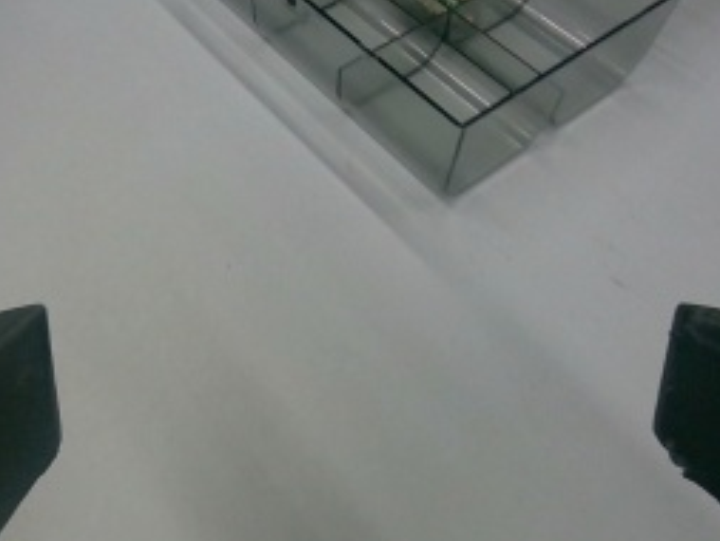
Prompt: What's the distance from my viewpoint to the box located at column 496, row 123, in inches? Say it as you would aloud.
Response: nine inches

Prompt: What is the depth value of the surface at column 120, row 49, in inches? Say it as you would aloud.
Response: eleven inches

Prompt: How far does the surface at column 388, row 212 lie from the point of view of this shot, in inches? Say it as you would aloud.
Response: nine inches

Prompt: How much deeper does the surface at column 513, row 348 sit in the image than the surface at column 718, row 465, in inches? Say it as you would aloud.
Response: five inches

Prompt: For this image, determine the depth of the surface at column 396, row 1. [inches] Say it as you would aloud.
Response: twelve inches

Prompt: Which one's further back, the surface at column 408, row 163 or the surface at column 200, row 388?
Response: the surface at column 408, row 163

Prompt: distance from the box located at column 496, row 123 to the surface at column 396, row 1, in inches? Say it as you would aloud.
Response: five inches

